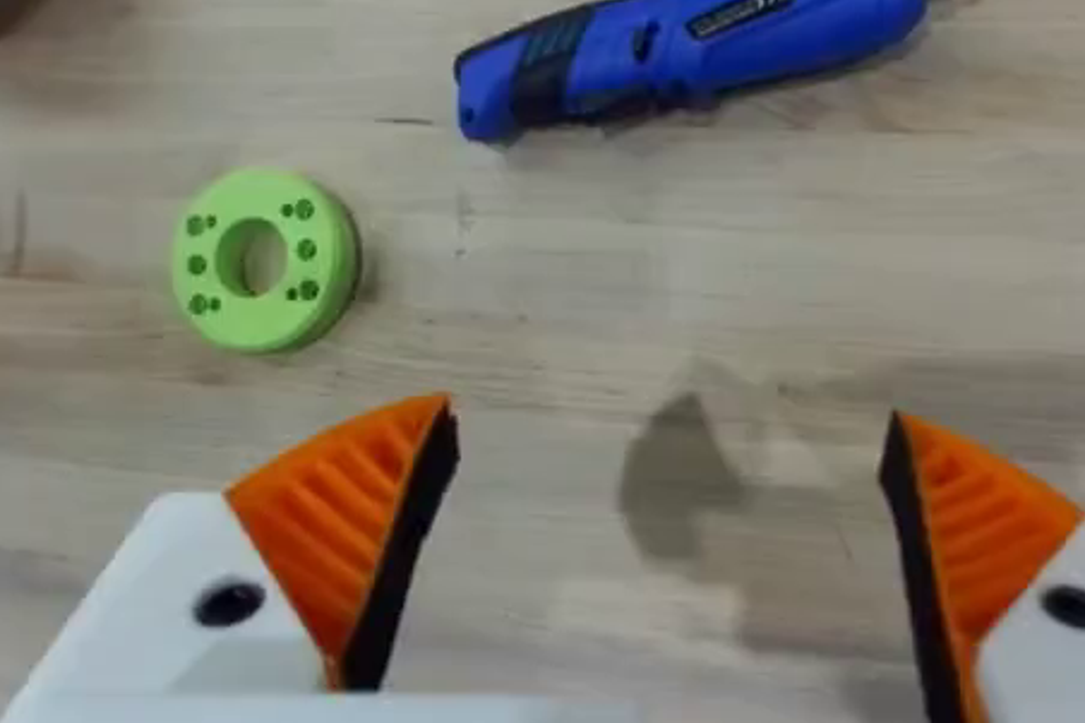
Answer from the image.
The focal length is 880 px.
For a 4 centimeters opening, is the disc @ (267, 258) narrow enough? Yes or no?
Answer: No.
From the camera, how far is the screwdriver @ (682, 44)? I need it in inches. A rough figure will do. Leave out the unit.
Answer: 14
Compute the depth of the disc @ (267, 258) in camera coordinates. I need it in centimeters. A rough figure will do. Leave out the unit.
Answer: 43
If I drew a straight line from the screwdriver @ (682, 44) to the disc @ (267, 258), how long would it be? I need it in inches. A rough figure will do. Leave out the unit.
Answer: 9
